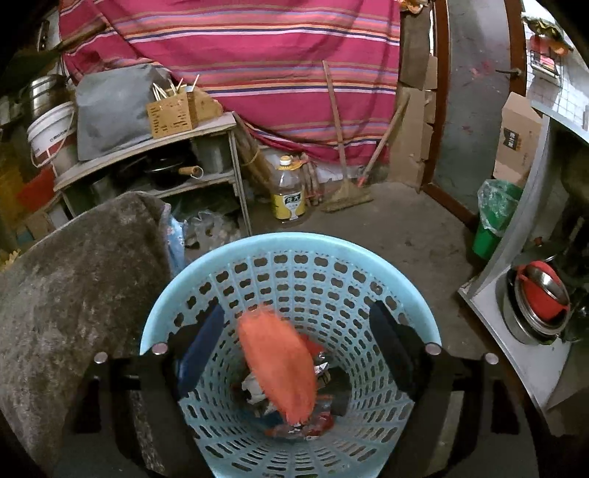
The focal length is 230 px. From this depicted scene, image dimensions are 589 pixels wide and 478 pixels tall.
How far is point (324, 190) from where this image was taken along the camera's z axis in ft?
4.230

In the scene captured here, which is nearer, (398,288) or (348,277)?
(398,288)

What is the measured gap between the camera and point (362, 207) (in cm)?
123.1

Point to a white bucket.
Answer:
[51,128]

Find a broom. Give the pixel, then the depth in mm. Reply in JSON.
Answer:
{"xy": [345, 192], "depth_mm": 1231}

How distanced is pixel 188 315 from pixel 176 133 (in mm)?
653

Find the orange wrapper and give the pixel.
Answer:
(278, 367)

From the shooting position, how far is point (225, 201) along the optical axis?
3.317 ft

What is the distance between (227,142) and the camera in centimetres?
70.1

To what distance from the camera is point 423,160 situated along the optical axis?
1258 millimetres

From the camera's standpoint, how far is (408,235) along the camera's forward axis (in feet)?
3.445

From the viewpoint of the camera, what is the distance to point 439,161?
116.0cm

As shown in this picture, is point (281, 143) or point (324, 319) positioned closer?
point (324, 319)

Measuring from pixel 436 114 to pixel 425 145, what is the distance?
0.779ft

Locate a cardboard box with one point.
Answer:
[519,140]

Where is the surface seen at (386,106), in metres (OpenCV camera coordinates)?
(0.565, -0.837, 1.138)

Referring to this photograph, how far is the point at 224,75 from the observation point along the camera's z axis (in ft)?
2.603

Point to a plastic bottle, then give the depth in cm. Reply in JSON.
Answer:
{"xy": [289, 192], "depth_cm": 102.1}

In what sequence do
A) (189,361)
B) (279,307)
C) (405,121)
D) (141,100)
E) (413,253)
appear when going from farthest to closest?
(405,121), (413,253), (141,100), (279,307), (189,361)

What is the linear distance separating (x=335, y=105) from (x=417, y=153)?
2.182 ft

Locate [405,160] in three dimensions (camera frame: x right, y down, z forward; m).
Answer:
(0.755, -0.554, 1.349)

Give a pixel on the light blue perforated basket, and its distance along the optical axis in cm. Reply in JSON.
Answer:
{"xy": [295, 257], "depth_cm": 26.2}

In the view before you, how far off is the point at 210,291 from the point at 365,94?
1318 millimetres
